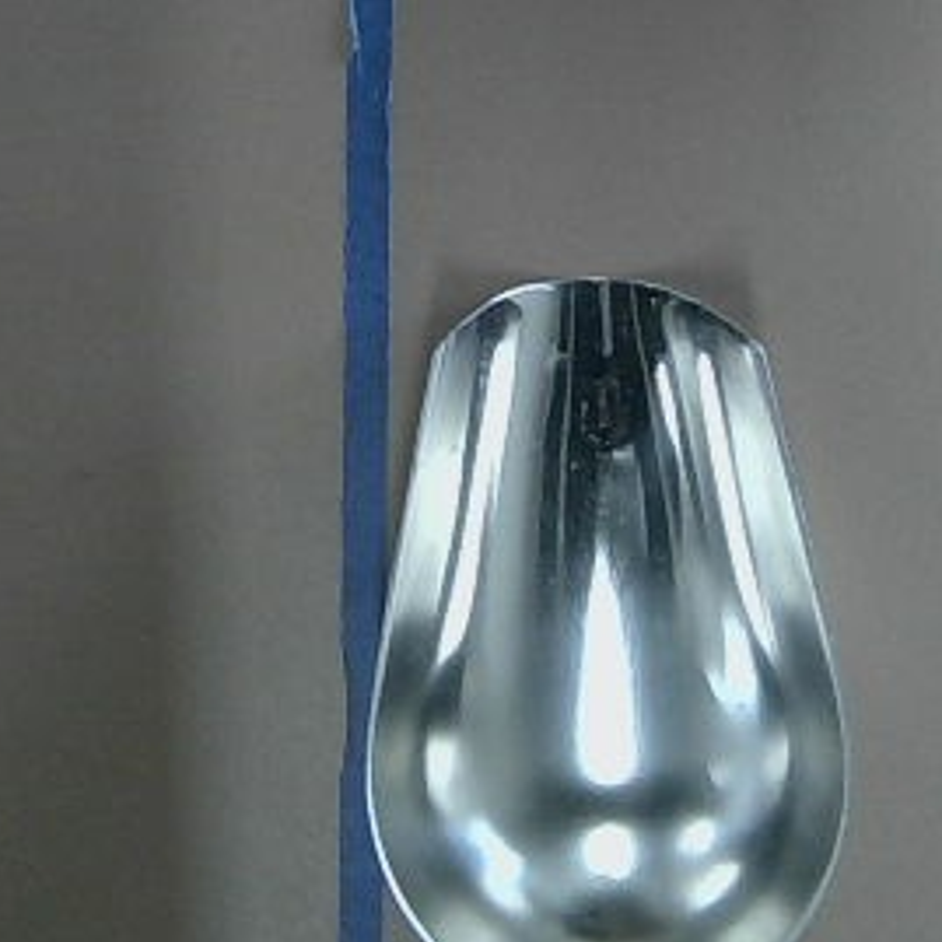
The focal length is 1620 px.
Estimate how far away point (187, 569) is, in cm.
35.8
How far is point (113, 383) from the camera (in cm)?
35.6
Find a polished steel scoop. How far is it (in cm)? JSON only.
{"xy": [611, 740], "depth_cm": 33.4}
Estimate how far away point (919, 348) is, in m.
0.36
